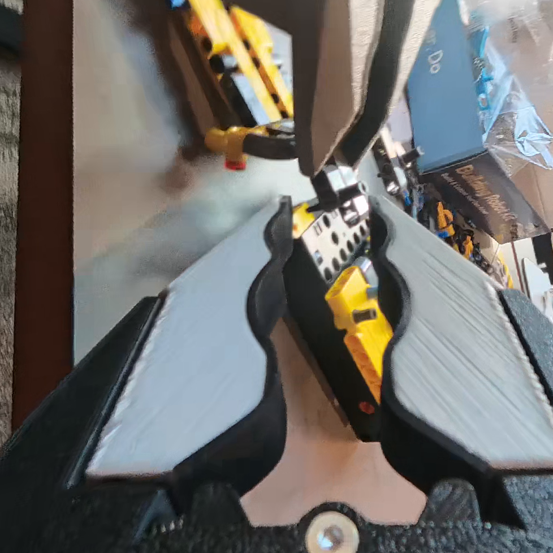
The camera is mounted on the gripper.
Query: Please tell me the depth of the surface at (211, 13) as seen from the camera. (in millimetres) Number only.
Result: 167
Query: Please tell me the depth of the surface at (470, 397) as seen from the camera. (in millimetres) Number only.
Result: 71
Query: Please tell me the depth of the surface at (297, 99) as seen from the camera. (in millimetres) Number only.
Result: 128
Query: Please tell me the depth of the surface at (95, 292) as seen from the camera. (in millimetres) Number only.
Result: 133
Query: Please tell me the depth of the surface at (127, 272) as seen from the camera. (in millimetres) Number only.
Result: 141
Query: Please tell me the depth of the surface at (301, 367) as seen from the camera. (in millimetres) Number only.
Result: 192
